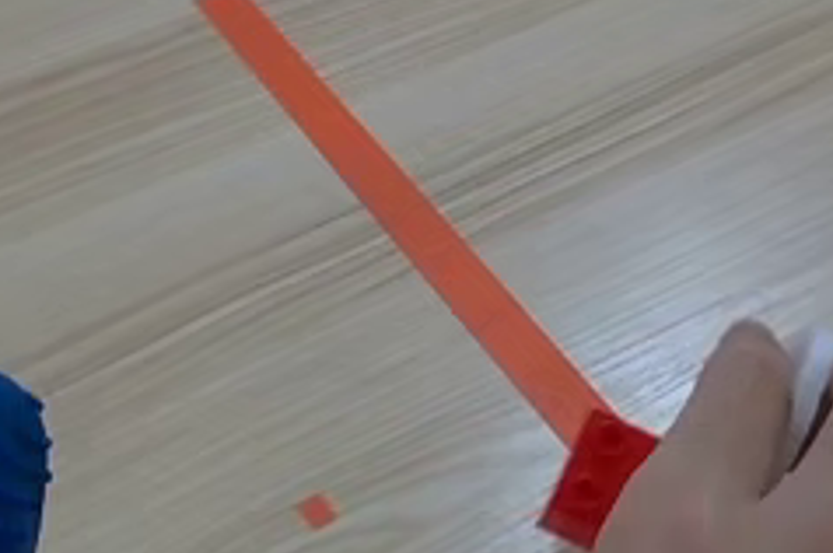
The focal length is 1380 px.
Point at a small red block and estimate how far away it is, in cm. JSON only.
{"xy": [568, 516], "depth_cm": 38.2}
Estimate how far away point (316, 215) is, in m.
0.470
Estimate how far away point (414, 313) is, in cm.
44.4
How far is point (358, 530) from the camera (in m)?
0.394
